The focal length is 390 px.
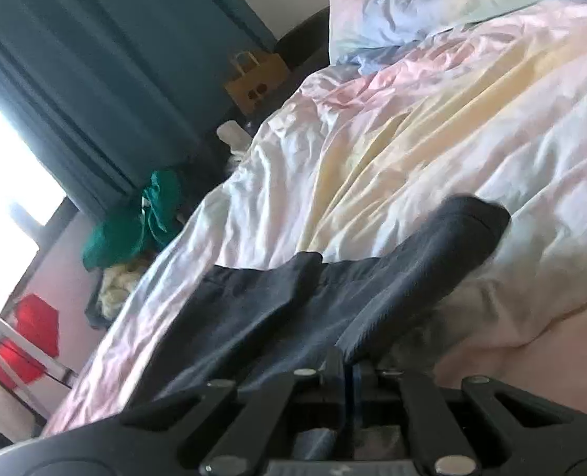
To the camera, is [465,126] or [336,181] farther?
[336,181]

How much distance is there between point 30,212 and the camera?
1690 millimetres

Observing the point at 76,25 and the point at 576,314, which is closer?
the point at 576,314

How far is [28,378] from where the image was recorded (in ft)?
3.90

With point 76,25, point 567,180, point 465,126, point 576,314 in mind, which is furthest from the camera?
point 76,25

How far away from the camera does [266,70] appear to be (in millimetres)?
1677

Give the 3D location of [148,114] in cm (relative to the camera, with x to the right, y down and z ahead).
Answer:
(-69.8, -59.2, 172.0)

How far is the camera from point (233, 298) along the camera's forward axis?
1.510ft

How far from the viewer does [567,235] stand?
0.707 ft

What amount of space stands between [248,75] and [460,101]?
145.3 centimetres

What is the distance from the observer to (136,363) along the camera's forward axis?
0.56m

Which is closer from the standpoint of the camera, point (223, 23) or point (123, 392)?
point (123, 392)

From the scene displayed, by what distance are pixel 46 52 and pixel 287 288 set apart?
1.84 m

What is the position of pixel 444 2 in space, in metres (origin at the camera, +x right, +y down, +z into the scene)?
(0.272, -0.463, 0.615)

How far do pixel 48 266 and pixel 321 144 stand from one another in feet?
5.34

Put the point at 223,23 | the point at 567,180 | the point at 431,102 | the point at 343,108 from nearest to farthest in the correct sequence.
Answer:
the point at 567,180 → the point at 431,102 → the point at 343,108 → the point at 223,23

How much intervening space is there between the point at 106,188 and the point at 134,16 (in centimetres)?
86.6

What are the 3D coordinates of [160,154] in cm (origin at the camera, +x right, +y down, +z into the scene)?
(-63.9, -40.3, 177.0)

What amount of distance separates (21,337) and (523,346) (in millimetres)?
1436

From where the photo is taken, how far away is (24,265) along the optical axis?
66.26 inches

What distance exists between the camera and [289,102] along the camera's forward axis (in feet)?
2.82

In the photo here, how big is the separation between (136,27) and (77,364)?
1603 mm

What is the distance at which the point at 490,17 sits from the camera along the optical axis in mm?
540
